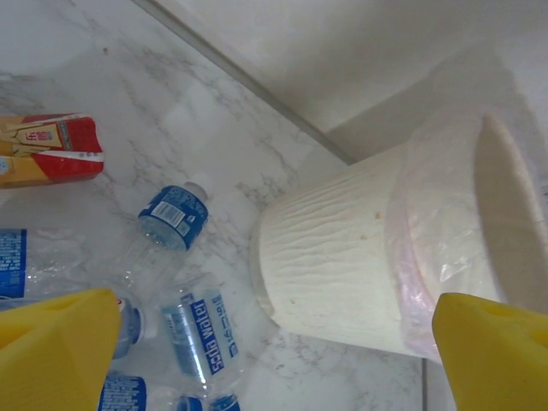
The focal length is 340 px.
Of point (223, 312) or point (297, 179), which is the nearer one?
point (223, 312)

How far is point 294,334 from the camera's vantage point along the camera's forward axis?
19.52 inches

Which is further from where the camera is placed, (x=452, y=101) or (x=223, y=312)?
(x=452, y=101)

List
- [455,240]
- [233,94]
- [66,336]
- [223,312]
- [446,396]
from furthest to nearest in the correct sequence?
[446,396]
[233,94]
[223,312]
[455,240]
[66,336]

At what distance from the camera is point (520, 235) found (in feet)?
1.401

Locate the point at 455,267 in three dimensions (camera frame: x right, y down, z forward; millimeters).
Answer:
(132, 46, 241)

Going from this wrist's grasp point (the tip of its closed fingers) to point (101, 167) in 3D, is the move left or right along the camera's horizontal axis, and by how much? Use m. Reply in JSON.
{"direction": "left", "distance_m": 0.163}

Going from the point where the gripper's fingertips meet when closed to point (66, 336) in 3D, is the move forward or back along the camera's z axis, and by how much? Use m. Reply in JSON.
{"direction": "back", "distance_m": 0.023}

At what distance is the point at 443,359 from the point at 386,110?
0.554 m

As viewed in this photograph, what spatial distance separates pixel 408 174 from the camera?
298mm

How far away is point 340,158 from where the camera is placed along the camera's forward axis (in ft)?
2.209

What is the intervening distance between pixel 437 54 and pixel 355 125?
194mm

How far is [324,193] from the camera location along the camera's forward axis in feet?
1.284

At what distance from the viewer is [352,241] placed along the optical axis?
0.326m

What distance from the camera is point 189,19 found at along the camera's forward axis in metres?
0.481

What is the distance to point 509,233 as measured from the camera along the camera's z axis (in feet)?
1.423

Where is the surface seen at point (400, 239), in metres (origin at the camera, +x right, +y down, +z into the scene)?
(0.108, 0.030, 0.282)

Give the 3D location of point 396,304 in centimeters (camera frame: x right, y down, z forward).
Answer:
(10.7, 8.7, 28.9)

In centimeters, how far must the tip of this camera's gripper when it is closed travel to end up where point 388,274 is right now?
22.1

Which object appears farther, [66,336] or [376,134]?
[376,134]

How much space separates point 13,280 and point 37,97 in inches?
7.49

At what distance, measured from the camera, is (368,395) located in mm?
579

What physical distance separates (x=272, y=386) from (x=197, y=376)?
157mm

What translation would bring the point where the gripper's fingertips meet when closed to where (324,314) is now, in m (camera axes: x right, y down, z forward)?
(0.057, 0.094, 0.280)

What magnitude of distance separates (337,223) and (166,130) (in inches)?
9.62

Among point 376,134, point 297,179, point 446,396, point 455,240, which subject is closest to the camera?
point 455,240

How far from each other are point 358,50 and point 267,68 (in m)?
0.146
